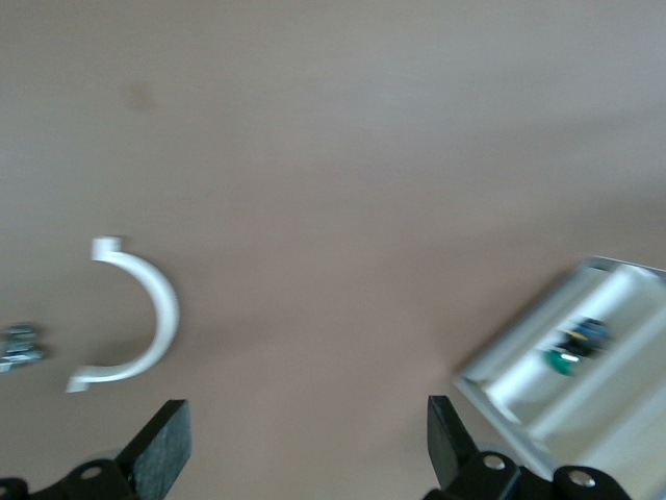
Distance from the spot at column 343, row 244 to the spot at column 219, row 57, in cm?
26.7
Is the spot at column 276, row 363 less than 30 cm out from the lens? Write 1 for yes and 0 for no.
0
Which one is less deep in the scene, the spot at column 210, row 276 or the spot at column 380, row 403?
spot at column 210, row 276
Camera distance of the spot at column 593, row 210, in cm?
59.0
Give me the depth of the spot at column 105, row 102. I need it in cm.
44.8
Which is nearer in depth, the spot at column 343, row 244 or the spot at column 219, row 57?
spot at column 219, row 57
